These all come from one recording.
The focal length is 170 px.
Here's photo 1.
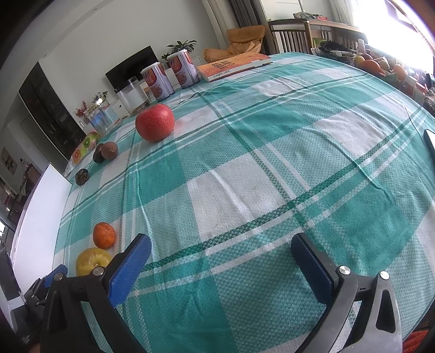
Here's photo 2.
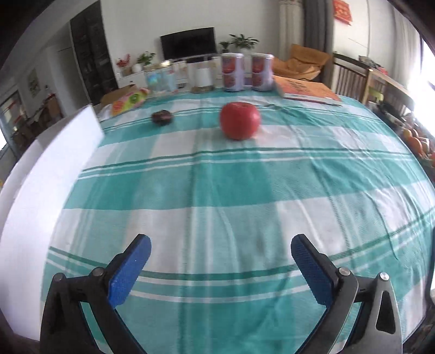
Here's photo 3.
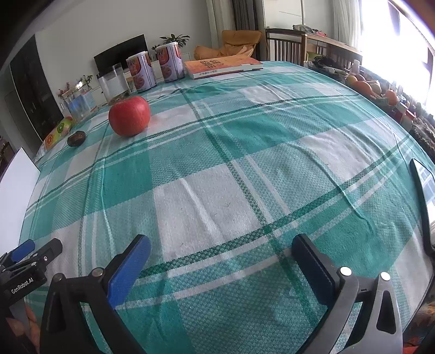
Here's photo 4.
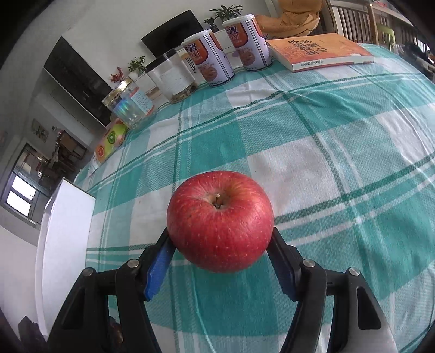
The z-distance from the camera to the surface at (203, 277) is 136 mm.
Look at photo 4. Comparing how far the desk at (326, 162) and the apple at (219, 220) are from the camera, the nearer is the apple.
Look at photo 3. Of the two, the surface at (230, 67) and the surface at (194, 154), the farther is the surface at (230, 67).
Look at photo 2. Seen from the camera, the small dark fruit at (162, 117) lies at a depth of 313 mm.
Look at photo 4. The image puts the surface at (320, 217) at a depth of 118 mm.
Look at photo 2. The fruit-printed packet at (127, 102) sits 417 mm from the camera.
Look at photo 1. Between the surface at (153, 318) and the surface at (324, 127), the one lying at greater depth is the surface at (324, 127).
